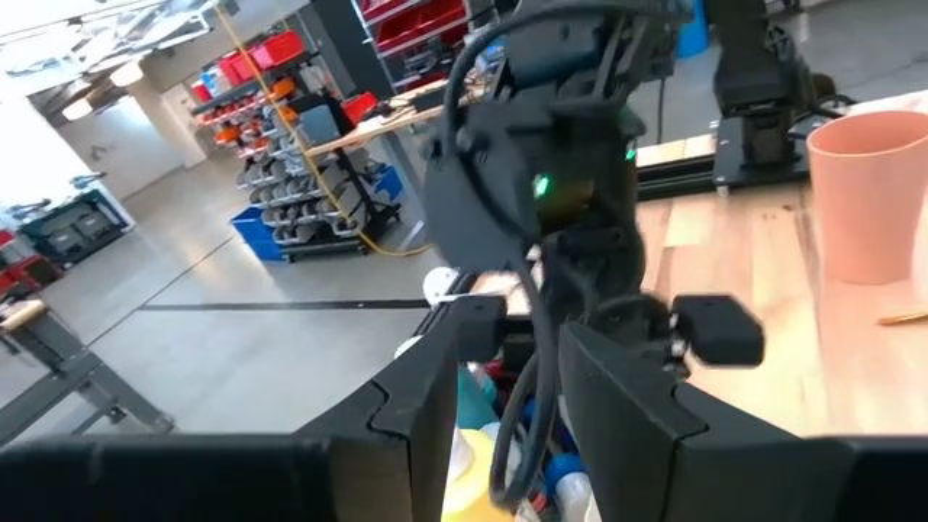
The remaining forward travel before the fingers are even with the tan cup seen at (859, 183) is 0.254m.
The TCP must translate sideways to align with the tan cup seen at (859, 183), by 0.283m right.
